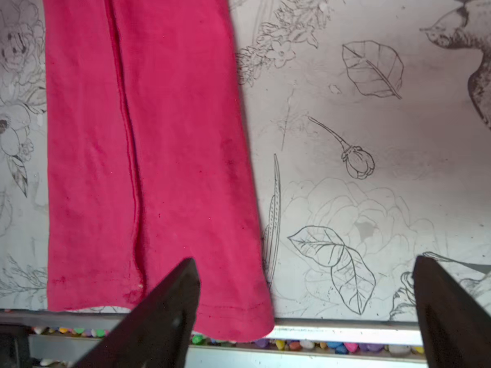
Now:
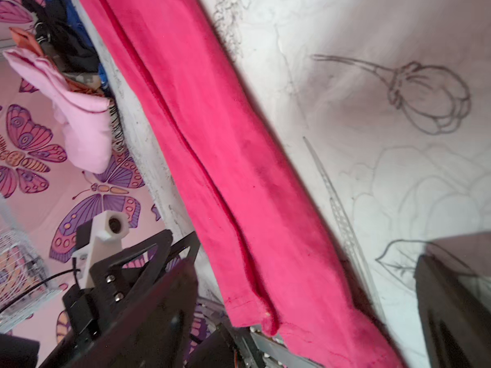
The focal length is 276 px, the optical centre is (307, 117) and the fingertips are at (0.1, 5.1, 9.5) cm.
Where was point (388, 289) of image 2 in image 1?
[287, 256]
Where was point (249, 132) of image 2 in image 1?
[235, 134]
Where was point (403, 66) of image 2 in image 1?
[354, 146]
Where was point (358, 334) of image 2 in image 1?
[258, 284]
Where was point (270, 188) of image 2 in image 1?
[231, 177]
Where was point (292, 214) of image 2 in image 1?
[241, 198]
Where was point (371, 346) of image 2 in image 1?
[263, 293]
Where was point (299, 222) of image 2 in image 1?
[244, 205]
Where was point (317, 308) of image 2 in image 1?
[216, 274]
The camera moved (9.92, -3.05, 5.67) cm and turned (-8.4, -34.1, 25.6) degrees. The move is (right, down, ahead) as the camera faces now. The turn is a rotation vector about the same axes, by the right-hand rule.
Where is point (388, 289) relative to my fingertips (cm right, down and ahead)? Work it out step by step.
Match in image 1: (287, 256)
Lens distortion: small
Without the rotation = (287, 256) rotated by (8.4, 34.1, -25.6) degrees = (524, 186)
Shift in x = 524 − 388 = 136 px
Pixels from centre = 524 − 307 = 217 px
Depth = (focal length × move right − pixels from centre × move ahead) / shift = (276 × 9.92 − 217 × 5.67) / 136 = (2737.92 − 1230.39) / 136 = 1507.53 / 136 = 11.1 cm
Right of the camera ≈ 3.3 cm
Down from the camera ≈ 6.4 cm
Offset = (right, down, depth) − fingertips = (3.3, 6.4, 11.1) − (0.1, 5.1, 9.5) = (3.2, 1.3, 1.6) cm
Between the fingers? no
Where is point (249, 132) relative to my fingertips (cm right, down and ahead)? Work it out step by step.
Match in image 1: (235, 134)
Lens distortion: small
Without the rotation = (235, 134) rotated by (8.4, 34.1, -25.6) degrees = (405, 86)
Shift in x = 405 − 249 = 156 px
Pixels from centre = 405 − 307 = 98 px
Depth = (focal length × move right − pixels from centre × move ahead) / shift = (276 × 9.92 − 98 × 5.67) / 156 = (2737.92 − 555.66) / 156 = 2182.26 / 156 = 14.0 cm
Right of the camera = (x − centre x) × depth / focal length = (249 − 307) × 14.0 / 276 = -2.9 cm
Down from the camera = (y − centre y) × depth / focal length = (132 − 117) × 14.0 / 276 = 0.8 cm
Offset = (right, down, depth) − fingertips = (-2.9, 0.8, 14.0) − (0.1, 5.1, 9.5) = (-3.0, -4.3, 4.5) cm
Between the fingers? no
